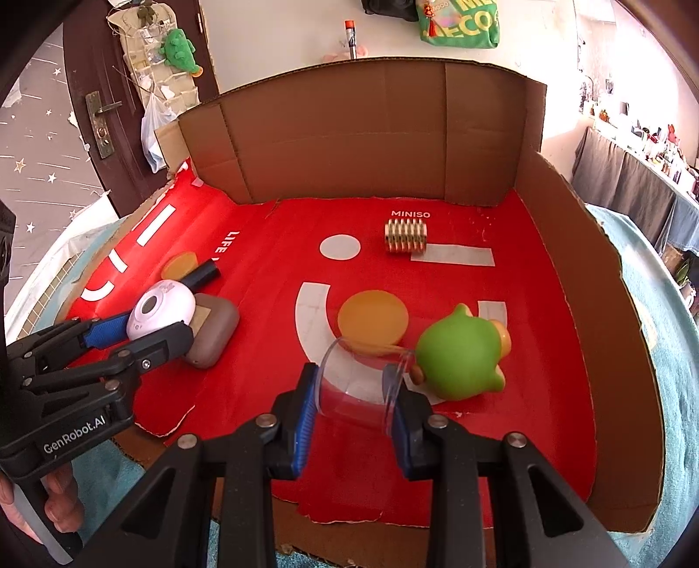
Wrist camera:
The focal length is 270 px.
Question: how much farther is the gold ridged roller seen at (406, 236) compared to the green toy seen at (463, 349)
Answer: 3.0 inches

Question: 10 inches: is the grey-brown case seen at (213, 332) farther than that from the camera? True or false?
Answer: false

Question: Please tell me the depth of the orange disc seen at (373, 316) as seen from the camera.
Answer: 5.6 inches

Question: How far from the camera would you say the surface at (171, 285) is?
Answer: 5.5 inches

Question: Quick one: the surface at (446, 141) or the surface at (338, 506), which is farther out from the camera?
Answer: the surface at (446, 141)

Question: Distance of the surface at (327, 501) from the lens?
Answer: 3.7 inches

